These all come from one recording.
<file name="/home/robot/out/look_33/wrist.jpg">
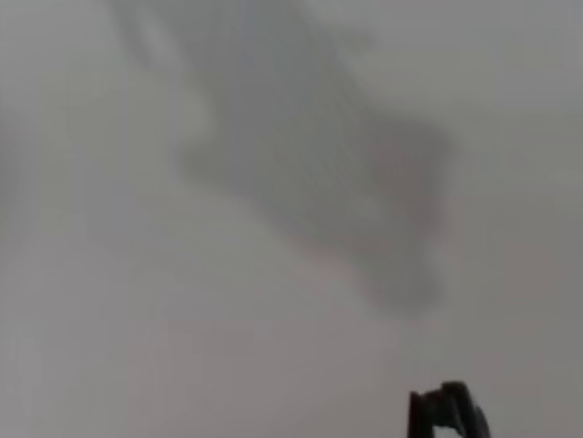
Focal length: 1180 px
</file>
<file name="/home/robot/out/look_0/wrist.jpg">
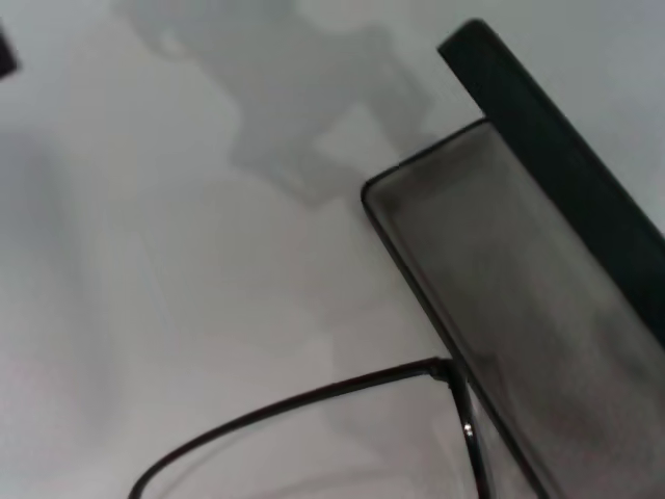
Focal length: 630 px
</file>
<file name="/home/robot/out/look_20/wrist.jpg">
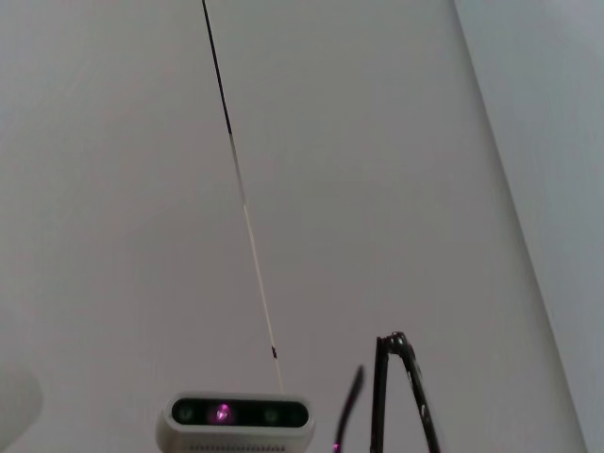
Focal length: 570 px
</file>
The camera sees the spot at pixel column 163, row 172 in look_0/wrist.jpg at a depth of 28.6 centimeters.
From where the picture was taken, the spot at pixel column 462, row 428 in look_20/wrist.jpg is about 81.3 centimeters away.
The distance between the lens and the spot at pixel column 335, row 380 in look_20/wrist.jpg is 80.4 centimeters.
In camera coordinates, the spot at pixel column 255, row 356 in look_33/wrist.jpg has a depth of 33.7 centimeters.
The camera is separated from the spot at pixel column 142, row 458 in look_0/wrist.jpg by 24.8 centimeters.
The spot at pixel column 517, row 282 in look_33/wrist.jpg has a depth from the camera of 37.6 centimeters.
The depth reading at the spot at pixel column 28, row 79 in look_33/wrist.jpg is 37.7 centimeters.
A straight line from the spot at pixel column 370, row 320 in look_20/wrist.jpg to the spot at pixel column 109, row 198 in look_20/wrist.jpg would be 41.1 centimeters long.
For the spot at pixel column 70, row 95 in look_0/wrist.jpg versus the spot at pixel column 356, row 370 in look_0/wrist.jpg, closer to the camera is the spot at pixel column 356, row 370 in look_0/wrist.jpg.
